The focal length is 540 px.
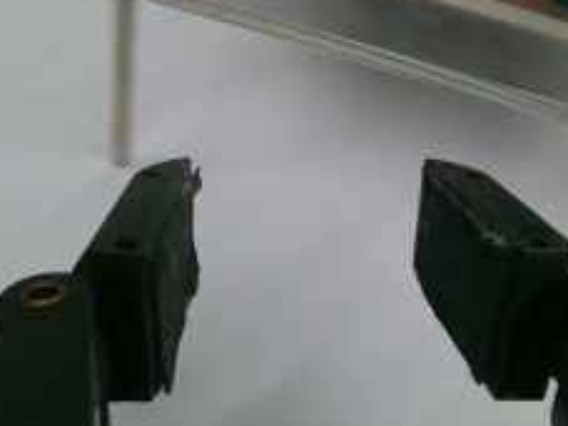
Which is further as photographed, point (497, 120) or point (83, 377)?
point (497, 120)

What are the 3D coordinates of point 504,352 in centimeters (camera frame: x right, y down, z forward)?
(3.2, 2.0, 7.8)

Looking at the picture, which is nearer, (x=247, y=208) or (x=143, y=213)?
(x=143, y=213)

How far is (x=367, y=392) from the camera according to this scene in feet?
0.493

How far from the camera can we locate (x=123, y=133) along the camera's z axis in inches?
6.90

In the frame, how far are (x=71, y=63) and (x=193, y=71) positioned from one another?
47 millimetres

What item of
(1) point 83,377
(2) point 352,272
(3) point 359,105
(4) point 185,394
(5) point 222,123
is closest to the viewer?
(1) point 83,377

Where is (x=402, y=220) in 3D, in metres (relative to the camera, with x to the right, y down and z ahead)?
(0.042, 0.003, 0.194)

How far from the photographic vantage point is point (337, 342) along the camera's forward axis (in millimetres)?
158

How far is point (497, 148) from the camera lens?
0.233 m

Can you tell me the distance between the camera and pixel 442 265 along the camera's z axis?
0.095 meters

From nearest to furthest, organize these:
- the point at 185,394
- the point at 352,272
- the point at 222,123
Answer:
the point at 185,394 < the point at 352,272 < the point at 222,123

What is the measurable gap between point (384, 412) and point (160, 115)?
12.7 centimetres

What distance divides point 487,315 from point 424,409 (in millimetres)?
81

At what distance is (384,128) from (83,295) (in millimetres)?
176

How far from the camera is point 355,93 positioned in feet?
0.769

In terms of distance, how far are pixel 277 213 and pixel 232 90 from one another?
0.206 feet

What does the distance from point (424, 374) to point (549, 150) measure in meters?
0.136

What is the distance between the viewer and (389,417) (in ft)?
0.484

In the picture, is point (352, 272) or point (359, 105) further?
point (359, 105)

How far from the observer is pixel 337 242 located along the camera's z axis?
18.1 centimetres

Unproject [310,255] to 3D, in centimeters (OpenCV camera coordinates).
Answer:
(0.8, 1.4, 17.5)

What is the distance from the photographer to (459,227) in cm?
8.8
